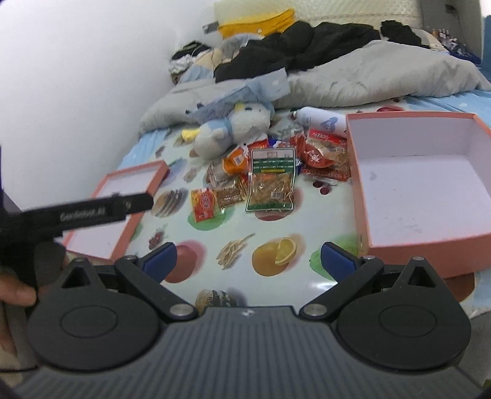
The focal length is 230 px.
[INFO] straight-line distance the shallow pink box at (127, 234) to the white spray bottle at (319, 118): 22.4 inches
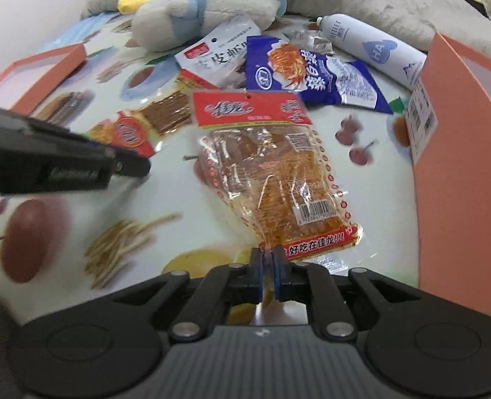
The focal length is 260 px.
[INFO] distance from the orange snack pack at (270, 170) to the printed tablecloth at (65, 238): 7.0 inches
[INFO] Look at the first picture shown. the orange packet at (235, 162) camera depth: 22.2 inches
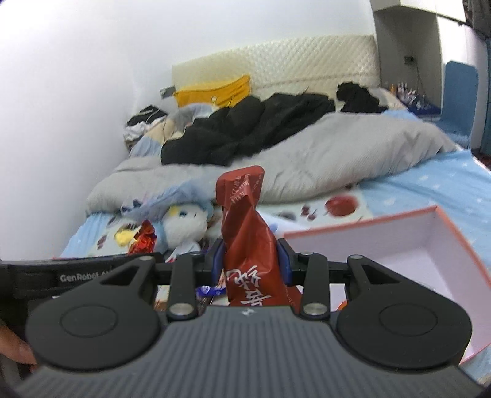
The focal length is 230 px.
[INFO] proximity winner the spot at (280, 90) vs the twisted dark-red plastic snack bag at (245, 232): The twisted dark-red plastic snack bag at (245, 232)
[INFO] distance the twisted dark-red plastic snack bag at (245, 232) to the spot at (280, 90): 73.2 inches
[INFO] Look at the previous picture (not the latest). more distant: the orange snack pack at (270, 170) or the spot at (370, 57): The spot at (370, 57)
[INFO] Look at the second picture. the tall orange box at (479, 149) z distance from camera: 4.2 inches
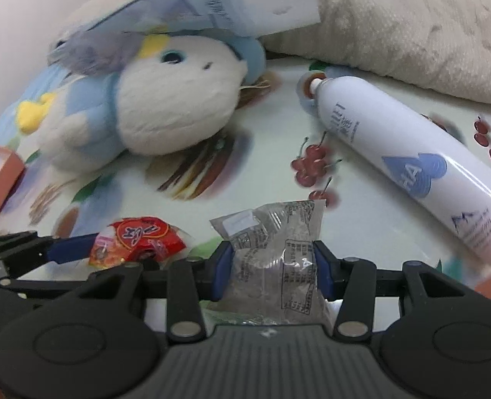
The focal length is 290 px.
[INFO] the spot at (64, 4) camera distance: 32.7 inches
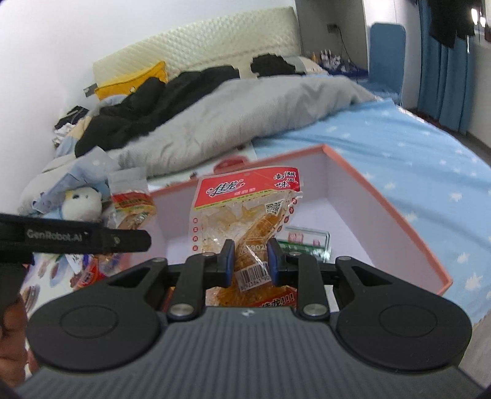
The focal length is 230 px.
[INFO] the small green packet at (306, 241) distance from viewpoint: 12.9 inches
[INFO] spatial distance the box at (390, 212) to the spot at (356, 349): 9.5 inches
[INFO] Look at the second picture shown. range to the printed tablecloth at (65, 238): 7.2 inches
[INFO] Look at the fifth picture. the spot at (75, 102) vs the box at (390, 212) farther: The spot at (75, 102)
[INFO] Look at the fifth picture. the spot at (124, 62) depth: 58.6 inches
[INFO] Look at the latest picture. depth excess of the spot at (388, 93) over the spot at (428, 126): 26.9 inches
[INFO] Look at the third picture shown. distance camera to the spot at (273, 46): 63.1 inches
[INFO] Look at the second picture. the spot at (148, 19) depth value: 11.2 inches
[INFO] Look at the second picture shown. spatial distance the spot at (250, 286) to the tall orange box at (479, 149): 5.9 inches
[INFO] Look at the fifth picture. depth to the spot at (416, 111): 70.0 inches
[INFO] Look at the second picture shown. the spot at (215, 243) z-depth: 7.2 inches
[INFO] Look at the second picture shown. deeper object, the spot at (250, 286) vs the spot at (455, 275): The spot at (455, 275)
